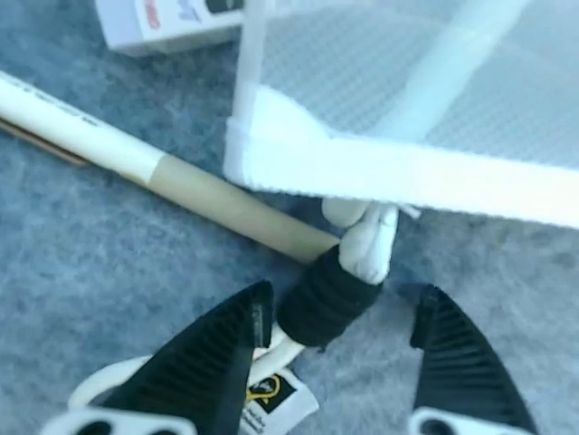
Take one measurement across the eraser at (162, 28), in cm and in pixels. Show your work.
Physical size ~ 3.0 cm
Endpoints: (101, 28), (238, 28)
Size in pixels = 238 - 101 = 137 px
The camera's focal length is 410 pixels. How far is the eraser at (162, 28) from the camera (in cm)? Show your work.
Distance = focal length * physical size / size in pixels = 410 * 3.0 / 137 = 9.0 cm
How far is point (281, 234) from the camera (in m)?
0.111
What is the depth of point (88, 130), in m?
0.103
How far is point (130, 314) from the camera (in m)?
0.127
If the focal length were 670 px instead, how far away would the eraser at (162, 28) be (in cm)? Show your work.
Distance = focal length * physical size / size in pixels = 670 * 3.0 / 137 = 14.7 cm
